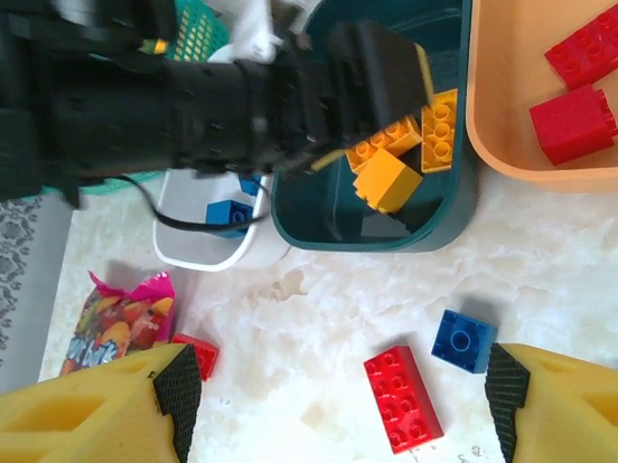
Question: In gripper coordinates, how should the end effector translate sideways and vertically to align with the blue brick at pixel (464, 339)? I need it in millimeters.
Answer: Right by 80 millimeters, down by 134 millimeters

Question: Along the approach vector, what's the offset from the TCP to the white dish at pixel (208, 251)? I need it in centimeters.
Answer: About 33.2 centimeters

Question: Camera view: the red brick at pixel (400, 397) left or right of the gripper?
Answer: Right

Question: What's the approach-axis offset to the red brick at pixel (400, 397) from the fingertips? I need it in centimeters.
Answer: About 14.3 centimeters

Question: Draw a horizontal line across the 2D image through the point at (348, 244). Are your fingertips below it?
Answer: Yes

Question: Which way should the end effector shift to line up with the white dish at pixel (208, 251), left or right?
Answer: Left

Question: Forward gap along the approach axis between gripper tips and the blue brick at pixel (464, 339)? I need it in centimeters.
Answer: About 14.9 centimeters

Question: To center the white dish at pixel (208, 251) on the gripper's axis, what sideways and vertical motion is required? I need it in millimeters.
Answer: Left by 141 millimeters, down by 182 millimeters

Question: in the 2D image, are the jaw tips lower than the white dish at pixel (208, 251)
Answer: Yes

